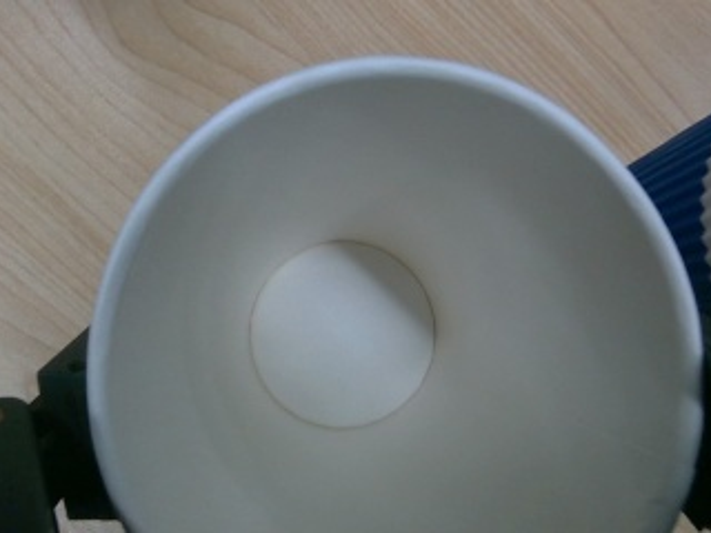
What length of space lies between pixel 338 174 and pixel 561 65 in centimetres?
12.2

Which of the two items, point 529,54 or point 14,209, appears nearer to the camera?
point 14,209

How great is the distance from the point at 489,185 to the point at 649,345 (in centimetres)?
3.4

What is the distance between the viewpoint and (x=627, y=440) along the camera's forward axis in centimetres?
7.2

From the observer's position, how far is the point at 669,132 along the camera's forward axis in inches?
6.76

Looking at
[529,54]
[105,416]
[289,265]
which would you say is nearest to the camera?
[105,416]

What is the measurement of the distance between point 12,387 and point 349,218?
11.1cm

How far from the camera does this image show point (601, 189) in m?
0.069

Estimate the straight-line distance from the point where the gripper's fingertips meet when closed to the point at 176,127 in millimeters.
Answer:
89

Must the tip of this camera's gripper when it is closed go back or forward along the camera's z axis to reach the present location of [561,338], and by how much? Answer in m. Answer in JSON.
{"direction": "back", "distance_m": 0.028}

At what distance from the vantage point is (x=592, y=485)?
0.247ft

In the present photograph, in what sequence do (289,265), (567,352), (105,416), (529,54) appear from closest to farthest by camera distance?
(105,416), (567,352), (289,265), (529,54)

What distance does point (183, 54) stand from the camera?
0.153m

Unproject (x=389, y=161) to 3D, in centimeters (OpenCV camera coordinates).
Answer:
(0.6, -1.9, 8.5)

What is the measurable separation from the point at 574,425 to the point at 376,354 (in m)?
0.064

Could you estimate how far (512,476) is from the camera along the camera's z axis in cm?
8.6

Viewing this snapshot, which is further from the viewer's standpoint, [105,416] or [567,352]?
[567,352]

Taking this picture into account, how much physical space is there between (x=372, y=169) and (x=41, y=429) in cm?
6.5

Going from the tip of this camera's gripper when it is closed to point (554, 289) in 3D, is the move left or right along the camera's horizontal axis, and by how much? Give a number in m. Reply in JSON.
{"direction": "right", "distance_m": 0.028}

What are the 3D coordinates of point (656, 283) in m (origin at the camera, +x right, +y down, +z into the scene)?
(0.042, 0.002, 0.068)

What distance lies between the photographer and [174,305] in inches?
3.00

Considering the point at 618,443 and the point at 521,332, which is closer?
the point at 618,443

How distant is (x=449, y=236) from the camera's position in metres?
0.101

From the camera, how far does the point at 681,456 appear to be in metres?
0.066

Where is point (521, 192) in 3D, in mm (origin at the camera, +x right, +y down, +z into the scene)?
(27, -12, 79)

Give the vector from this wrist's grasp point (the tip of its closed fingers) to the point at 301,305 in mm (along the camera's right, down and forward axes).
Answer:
(-22, 4, 22)
